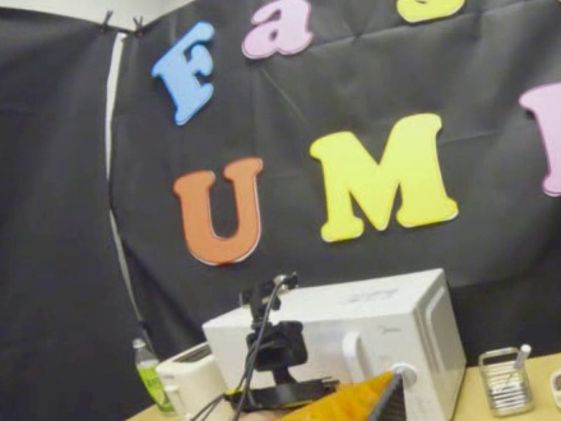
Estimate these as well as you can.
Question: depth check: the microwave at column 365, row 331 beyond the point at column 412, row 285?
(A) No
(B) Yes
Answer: (A) No

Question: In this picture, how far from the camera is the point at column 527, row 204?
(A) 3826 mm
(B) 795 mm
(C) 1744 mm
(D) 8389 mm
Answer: (B) 795 mm

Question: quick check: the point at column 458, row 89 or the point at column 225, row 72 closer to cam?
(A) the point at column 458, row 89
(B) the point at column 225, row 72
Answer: (A) the point at column 458, row 89

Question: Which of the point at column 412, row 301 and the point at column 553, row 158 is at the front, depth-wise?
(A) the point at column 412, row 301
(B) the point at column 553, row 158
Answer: (A) the point at column 412, row 301

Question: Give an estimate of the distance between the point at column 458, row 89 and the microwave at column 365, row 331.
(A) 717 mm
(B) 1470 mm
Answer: (A) 717 mm

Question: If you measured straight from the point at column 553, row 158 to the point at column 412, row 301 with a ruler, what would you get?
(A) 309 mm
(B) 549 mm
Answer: (B) 549 mm

